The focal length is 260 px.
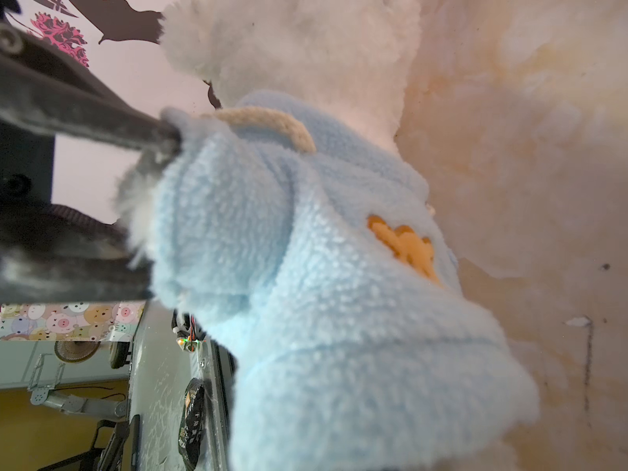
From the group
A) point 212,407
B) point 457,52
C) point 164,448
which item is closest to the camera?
point 457,52

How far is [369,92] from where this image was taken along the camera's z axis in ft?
0.357

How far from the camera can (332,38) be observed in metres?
0.100

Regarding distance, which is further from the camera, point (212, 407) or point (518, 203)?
point (212, 407)

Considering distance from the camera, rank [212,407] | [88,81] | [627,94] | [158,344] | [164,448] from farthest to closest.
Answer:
1. [158,344]
2. [164,448]
3. [212,407]
4. [627,94]
5. [88,81]

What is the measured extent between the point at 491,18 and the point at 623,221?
12.2cm

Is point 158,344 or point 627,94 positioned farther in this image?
point 158,344

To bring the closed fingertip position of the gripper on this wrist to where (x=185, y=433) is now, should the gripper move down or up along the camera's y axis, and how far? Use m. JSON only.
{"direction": "down", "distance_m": 0.158}

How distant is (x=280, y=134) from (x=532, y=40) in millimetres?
142

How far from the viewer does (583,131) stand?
0.106m

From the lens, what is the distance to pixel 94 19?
439 millimetres

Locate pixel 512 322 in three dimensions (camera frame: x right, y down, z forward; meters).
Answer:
(0.086, 0.035, 0.114)

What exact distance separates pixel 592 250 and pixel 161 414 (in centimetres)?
56.8

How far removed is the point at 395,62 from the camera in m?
0.111

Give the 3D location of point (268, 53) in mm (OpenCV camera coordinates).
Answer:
(-18, -69, 104)

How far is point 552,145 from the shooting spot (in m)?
0.113

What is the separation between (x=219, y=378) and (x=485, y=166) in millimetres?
332

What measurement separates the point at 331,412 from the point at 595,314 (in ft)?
0.375

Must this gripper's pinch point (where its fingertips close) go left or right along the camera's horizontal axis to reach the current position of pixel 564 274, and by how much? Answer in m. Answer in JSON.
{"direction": "right", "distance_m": 0.099}

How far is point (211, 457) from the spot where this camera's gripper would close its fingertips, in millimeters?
280

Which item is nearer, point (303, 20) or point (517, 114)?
point (303, 20)

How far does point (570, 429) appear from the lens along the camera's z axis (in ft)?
0.316

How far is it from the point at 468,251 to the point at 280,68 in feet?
0.390

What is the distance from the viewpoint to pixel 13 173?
0.095 meters

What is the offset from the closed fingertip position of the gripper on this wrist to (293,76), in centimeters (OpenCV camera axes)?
(-0.9, -10.6, 0.7)

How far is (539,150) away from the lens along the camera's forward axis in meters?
0.116

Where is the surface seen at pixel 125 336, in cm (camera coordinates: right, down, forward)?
(-53.0, 26.5, 76.8)
